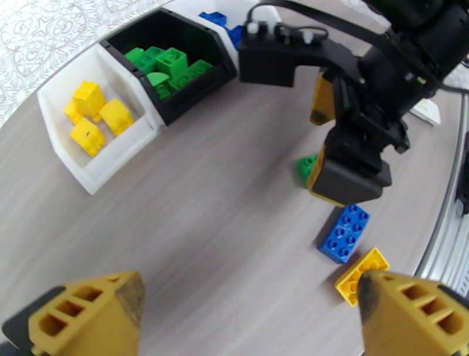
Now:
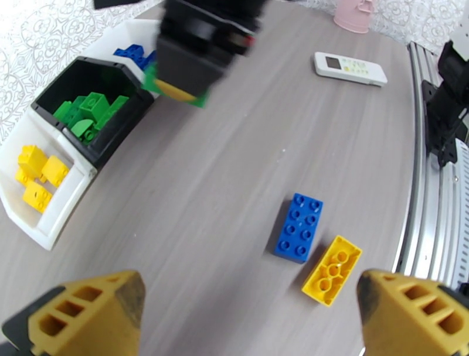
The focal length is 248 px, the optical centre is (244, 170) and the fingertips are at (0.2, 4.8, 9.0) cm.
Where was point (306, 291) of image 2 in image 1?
[339, 289]
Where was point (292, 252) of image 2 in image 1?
[336, 252]
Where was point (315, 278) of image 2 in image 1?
[348, 279]
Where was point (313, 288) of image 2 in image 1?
[344, 288]
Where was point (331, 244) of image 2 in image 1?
[368, 253]
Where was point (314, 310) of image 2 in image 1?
[337, 306]
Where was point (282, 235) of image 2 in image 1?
[332, 234]
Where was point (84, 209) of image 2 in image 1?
[138, 162]
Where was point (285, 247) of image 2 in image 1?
[332, 246]
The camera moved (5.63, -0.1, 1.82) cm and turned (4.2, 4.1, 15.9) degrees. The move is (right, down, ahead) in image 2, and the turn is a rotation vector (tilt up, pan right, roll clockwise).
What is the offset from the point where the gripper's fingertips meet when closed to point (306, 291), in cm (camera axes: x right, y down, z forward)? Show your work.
In image 1: (339, 289)
Lens distortion: too large to triangulate
Estimated depth ≈ 18.9 cm
Right of the camera ≈ 5.3 cm
Down from the camera ≈ 10.5 cm
Offset = (right, down, depth) − fingertips = (5.3, 10.5, 18.9) − (0.2, 4.8, 9.0) = (5.1, 5.7, 9.9) cm
Between the fingers? no
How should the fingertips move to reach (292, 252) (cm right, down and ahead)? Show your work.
In image 1: (336, 252)
Lens distortion: too large to triangulate
Estimated depth ≈ 21.1 cm
Right of the camera ≈ 4.3 cm
Down from the camera ≈ 7.4 cm
Offset = (right, down, depth) − fingertips = (4.3, 7.4, 21.1) − (0.2, 4.8, 9.0) = (4.1, 2.6, 12.1) cm
Between the fingers? no
